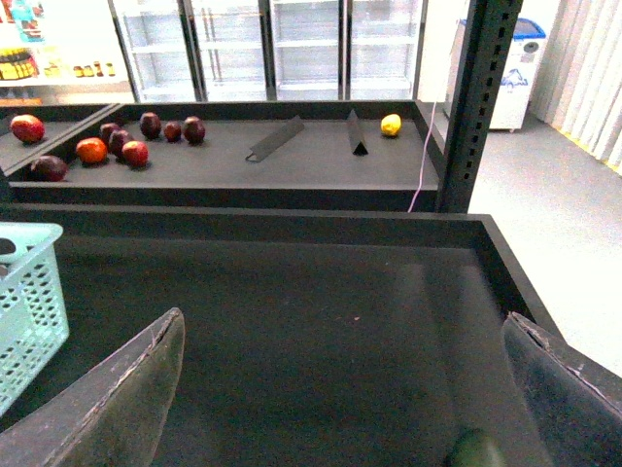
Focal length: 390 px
(1) Starting from the current fingertip position, how should the arm move in the gripper frame to reach the green fruit at (476, 449)?
Solution: Travel 172 mm right, 340 mm down and 172 mm forward.
